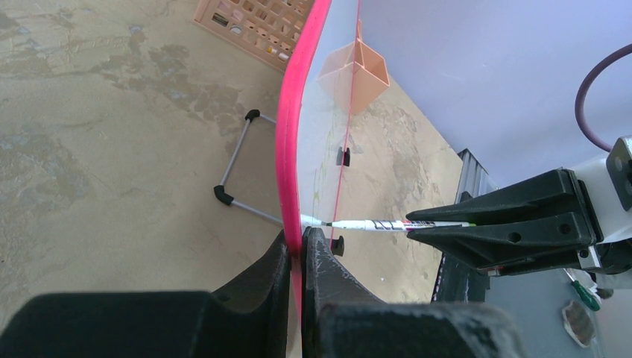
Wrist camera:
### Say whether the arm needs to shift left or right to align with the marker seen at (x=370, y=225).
right

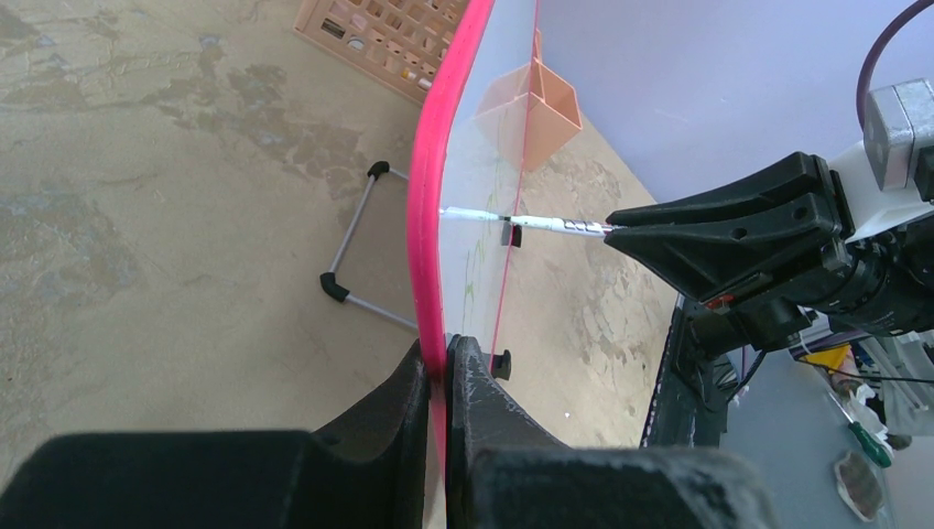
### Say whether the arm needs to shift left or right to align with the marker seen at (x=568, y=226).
right

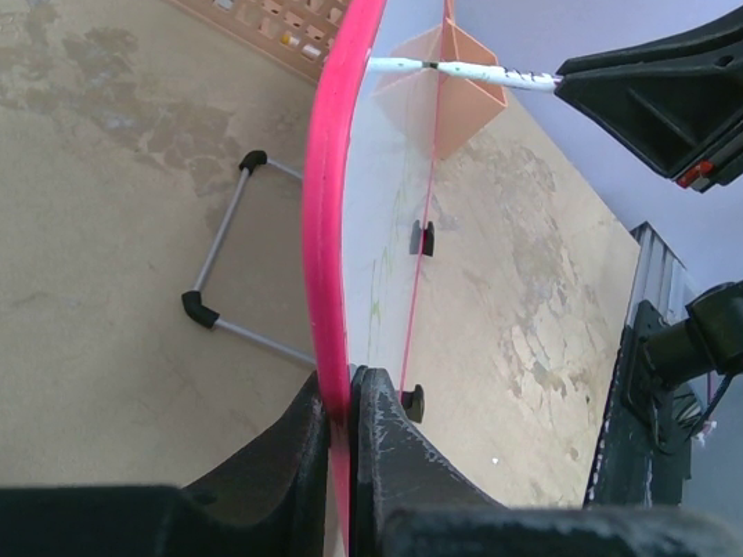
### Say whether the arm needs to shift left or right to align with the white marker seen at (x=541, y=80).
right

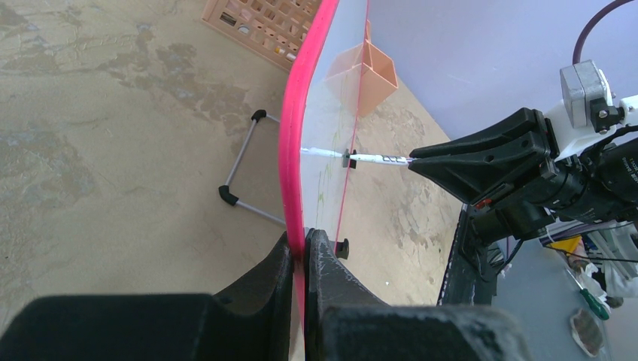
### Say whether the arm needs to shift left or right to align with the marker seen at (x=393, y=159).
right

